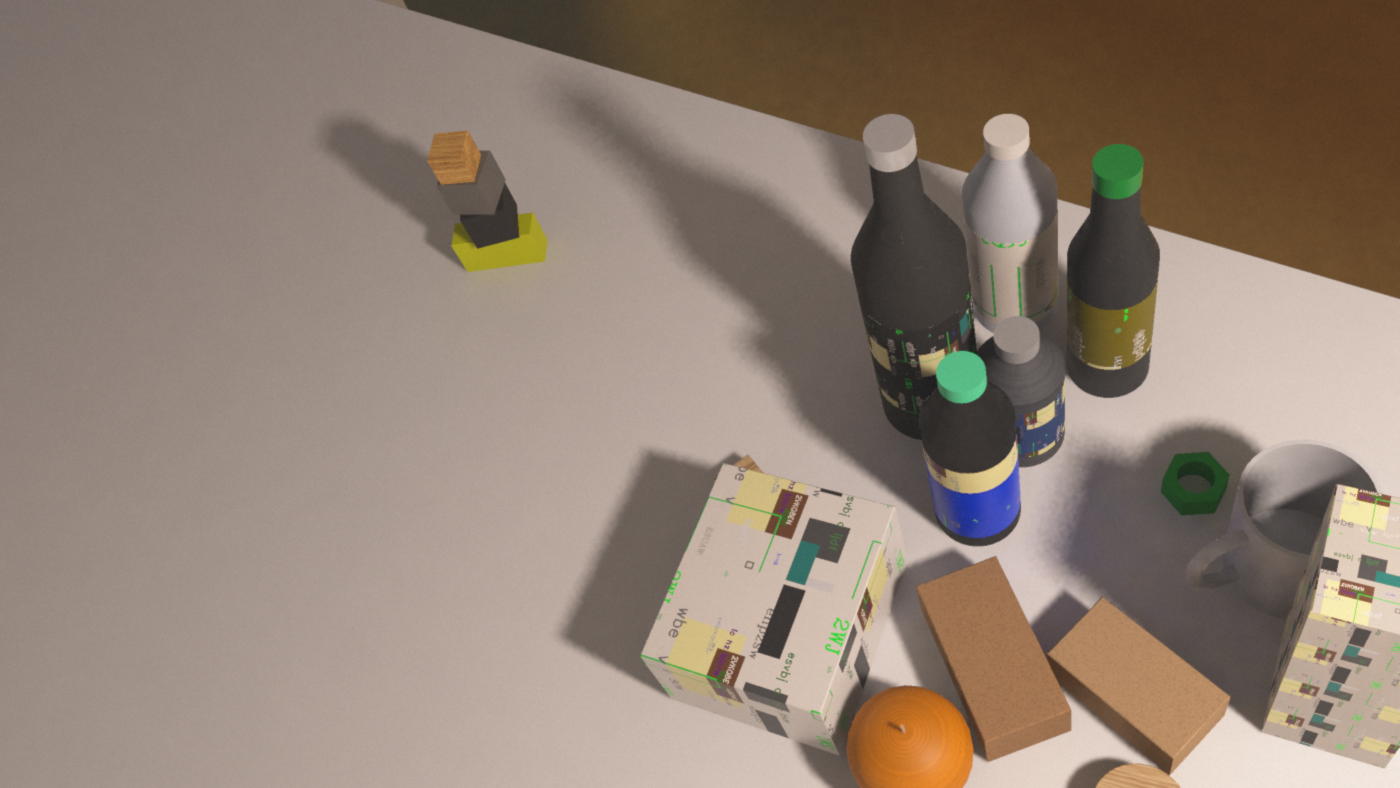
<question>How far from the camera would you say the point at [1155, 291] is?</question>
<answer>89 centimeters</answer>
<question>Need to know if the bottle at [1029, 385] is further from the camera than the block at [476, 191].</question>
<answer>no</answer>
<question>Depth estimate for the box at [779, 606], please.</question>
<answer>86 centimeters</answer>
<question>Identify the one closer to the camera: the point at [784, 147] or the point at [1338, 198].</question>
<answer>the point at [784, 147]</answer>
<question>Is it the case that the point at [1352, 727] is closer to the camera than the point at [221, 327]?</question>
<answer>yes</answer>
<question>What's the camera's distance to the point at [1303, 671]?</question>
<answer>73 centimeters</answer>
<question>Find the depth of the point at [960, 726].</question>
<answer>82 centimeters</answer>
